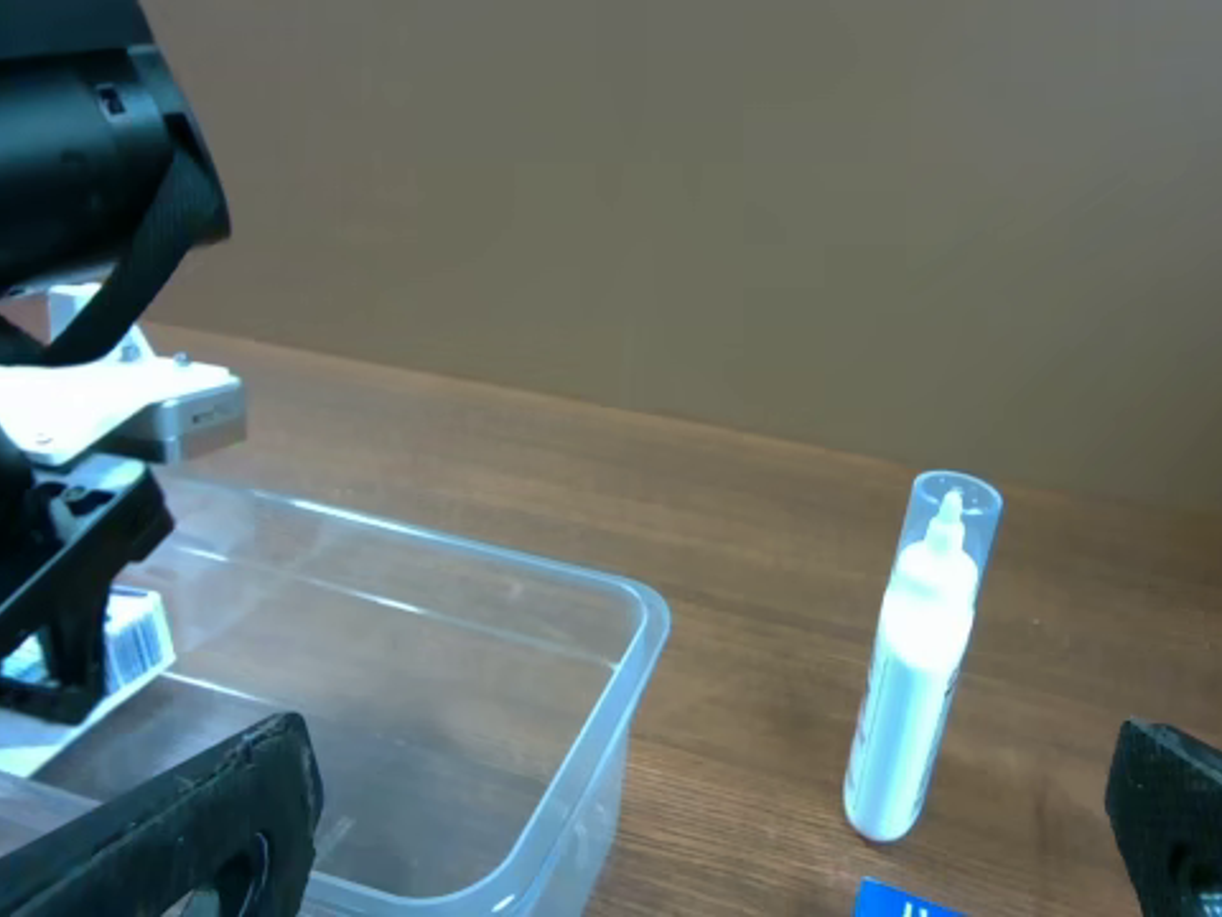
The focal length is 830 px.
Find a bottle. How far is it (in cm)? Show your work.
Location: (950, 526)
Opposite edges: (876, 647), (957, 667)
Size in pixels = √((957 - 876)² + (667 - 647)²) = 83 px
True size ≈ 2.7 cm
Depth = focal length × true size / size in pixels = 830 × 2.7 / 83 = 27.0 cm
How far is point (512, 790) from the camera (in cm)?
31.1
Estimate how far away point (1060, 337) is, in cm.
54.8
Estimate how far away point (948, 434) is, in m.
0.597
